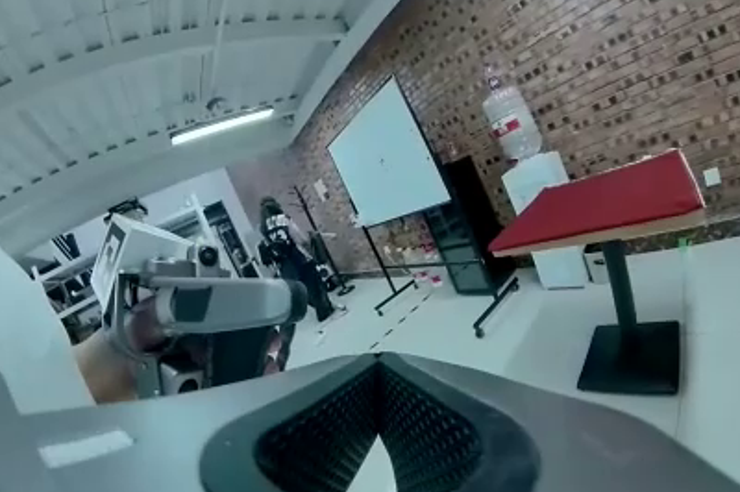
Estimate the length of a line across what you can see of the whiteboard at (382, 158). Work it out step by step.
Real size ≈ 86.5 cm
Endpoints: (361, 109), (406, 213)
Apparent size = √((406 − 361)² + (213 − 109)²) = 113 px
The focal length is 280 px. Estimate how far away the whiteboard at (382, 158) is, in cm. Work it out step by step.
Distance from the camera = focal length × real size ÷ apparent size = 280 × 86.5 ÷ 113 = 214.3 cm
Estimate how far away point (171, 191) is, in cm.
367.5
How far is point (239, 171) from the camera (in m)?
4.185
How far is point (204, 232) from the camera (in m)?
2.986
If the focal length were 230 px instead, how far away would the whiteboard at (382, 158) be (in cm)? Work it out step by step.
Distance from the camera = focal length × real size ÷ apparent size = 230 × 86.5 ÷ 113 = 176.1 cm
